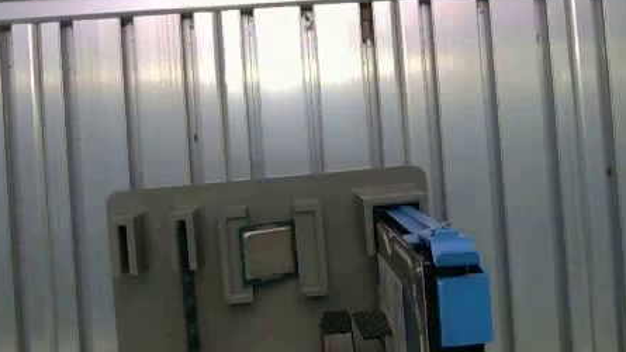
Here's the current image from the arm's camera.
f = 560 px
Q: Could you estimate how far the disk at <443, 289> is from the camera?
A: 0.213 m
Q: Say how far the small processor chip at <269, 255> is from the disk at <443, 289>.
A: 0.161 m
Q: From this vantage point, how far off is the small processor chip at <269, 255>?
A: 0.352 m
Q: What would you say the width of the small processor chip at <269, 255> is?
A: 0.034 m
